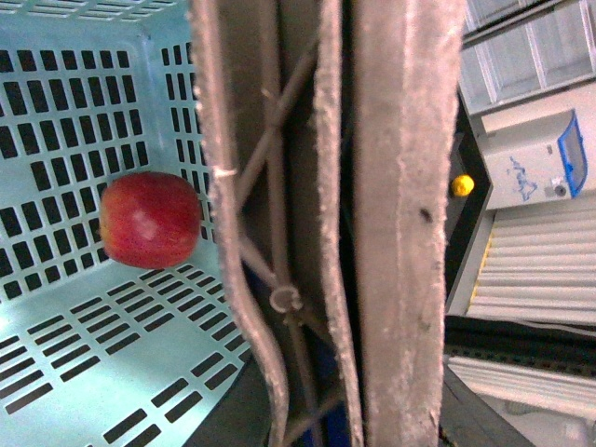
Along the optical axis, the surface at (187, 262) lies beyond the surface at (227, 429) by 5.5 inches.
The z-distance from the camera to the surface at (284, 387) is 2.4 inches.
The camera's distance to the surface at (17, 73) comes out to 5.8 inches.
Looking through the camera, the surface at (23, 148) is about 5.7 inches away.
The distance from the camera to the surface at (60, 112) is 6.1 inches.
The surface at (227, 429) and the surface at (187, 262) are 5.8 inches apart.
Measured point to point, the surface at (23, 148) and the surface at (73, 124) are 0.8 inches apart.
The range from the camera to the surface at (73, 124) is 6.2 inches.
